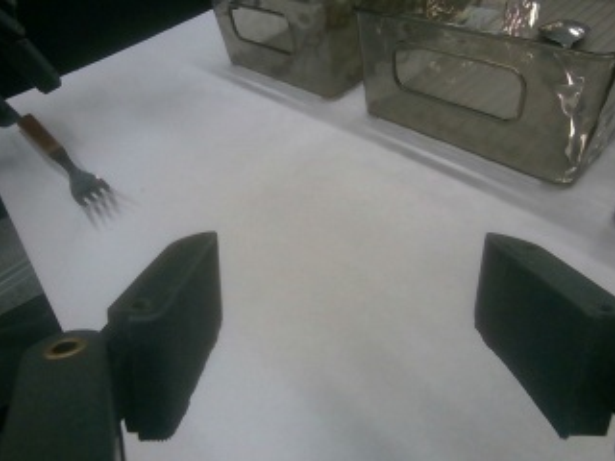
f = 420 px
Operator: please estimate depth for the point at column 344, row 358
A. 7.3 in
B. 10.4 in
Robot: A
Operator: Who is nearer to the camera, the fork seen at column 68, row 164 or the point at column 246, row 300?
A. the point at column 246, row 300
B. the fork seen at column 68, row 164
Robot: A
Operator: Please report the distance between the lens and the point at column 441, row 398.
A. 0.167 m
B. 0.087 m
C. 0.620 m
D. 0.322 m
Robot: A
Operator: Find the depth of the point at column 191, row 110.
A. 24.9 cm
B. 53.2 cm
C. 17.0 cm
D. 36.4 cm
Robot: D
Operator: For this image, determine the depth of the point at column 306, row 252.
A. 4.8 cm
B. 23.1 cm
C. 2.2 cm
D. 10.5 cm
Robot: B
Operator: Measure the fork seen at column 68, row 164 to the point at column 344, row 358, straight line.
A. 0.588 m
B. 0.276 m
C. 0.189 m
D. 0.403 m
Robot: B
